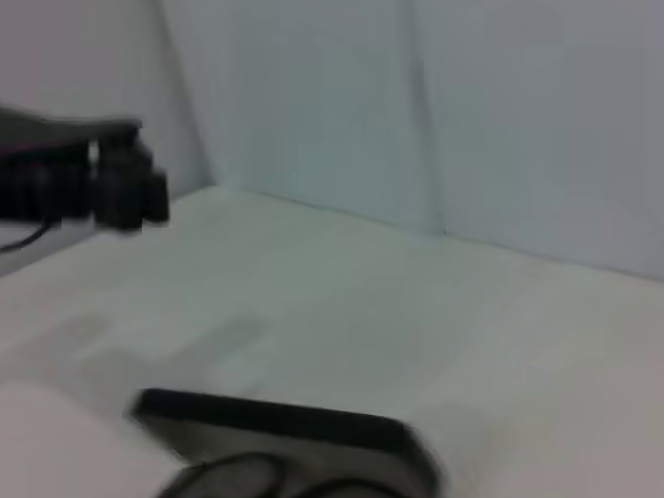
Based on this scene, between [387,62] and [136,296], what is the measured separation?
12.25 inches

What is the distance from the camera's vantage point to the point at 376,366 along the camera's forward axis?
1.746 ft

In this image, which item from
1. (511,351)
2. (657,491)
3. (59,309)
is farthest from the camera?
(59,309)

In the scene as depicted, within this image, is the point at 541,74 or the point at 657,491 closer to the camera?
the point at 657,491

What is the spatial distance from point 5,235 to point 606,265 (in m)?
0.656

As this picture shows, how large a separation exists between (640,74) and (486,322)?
197 mm

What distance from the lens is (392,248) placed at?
2.303 ft

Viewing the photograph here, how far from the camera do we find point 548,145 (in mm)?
579

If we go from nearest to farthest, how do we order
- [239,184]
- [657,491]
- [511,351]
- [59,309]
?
[657,491] < [511,351] < [59,309] < [239,184]

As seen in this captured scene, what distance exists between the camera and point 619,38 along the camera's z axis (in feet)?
1.645

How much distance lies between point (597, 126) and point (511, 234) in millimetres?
135

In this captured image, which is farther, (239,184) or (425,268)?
(239,184)

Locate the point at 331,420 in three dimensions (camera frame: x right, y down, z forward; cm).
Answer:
(0.0, 8.3, 36.5)

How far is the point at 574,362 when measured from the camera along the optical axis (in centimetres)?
49.6

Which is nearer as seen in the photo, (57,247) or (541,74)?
(541,74)

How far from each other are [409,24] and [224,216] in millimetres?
330

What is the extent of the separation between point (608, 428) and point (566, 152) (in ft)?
0.727

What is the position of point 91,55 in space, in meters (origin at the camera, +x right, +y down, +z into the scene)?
(-0.279, -0.224, 0.897)

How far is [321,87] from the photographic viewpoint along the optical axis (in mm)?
750

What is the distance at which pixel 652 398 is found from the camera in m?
0.451

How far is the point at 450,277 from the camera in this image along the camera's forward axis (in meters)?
0.631

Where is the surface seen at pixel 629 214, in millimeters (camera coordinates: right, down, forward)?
(215, -25, 555)

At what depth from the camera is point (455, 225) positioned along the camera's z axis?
2.277ft
